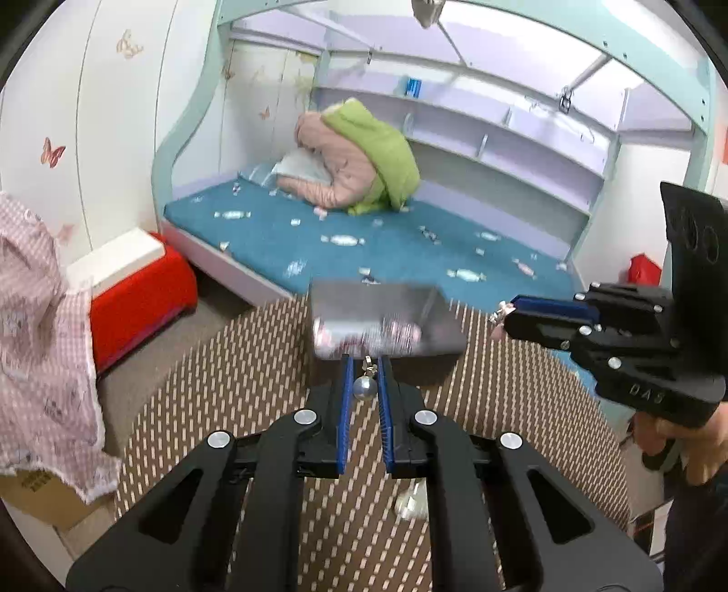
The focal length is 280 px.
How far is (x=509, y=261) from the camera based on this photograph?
4.059ft

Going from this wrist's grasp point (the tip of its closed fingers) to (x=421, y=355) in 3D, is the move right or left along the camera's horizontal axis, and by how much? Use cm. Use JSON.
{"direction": "right", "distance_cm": 4.9}

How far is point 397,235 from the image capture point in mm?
1199

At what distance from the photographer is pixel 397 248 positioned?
1.107 m

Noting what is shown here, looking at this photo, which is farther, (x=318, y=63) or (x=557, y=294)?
(x=318, y=63)

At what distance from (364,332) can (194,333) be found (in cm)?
113.4

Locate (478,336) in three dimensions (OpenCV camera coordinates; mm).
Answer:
(157, 60, 359)

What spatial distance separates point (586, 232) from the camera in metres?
1.188

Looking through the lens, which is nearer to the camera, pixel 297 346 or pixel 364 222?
pixel 297 346

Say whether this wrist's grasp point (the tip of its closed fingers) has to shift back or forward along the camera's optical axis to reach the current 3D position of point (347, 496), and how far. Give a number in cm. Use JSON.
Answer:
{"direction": "forward", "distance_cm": 4.8}

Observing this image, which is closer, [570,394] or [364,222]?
[570,394]

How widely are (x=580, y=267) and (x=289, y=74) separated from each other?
2054 mm

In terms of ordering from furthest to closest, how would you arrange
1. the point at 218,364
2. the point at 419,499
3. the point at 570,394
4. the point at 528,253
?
the point at 528,253 > the point at 570,394 > the point at 218,364 > the point at 419,499

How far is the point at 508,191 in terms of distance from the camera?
4.540 ft

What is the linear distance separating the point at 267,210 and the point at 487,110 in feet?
4.246

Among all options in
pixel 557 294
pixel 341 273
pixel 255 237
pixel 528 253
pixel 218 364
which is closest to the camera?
pixel 218 364

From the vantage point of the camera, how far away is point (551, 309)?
141 millimetres

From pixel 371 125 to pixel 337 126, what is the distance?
0.180 m

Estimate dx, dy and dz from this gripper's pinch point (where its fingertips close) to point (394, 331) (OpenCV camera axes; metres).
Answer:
(0.026, -0.001, 0.110)

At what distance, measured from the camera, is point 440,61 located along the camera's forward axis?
45.89 inches

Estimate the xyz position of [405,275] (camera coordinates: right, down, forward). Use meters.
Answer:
(0.143, -0.061, 0.962)

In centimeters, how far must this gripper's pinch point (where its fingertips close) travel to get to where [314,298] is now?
13.7

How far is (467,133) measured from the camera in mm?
1306

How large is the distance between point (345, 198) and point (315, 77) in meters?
1.082

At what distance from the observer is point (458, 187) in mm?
1526

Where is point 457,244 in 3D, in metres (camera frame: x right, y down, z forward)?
(0.437, -0.227, 1.254)

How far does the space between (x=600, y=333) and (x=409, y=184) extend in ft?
4.450
